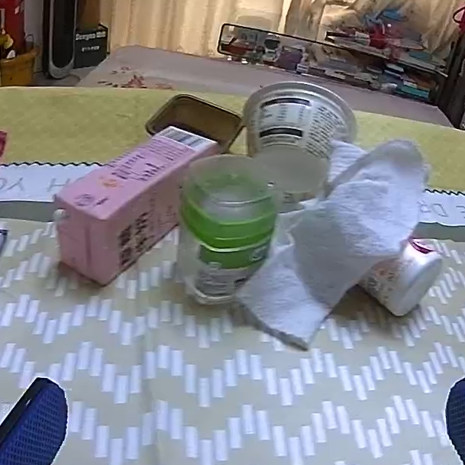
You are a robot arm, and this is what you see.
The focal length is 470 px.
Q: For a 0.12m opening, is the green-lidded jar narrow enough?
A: Yep.
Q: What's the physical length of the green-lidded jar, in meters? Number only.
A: 0.084
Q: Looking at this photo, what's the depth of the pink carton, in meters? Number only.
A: 0.248
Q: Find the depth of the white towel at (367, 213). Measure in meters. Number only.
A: 0.266
